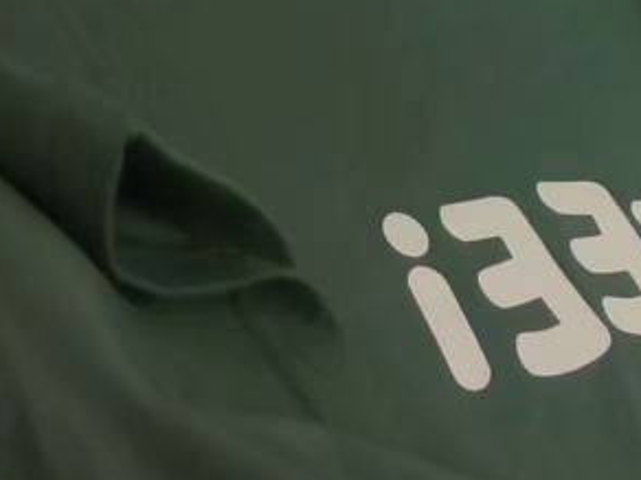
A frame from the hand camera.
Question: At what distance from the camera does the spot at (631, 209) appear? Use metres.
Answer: Its depth is about 0.390 metres.

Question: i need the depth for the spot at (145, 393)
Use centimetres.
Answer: 24.4 centimetres from the camera.

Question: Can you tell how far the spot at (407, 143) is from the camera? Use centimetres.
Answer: 35.5 centimetres.

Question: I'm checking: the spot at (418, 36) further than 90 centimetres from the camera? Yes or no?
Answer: No

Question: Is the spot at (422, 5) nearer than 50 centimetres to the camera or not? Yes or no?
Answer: Yes

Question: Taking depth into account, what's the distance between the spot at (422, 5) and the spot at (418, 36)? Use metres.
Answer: About 0.016 metres apart.

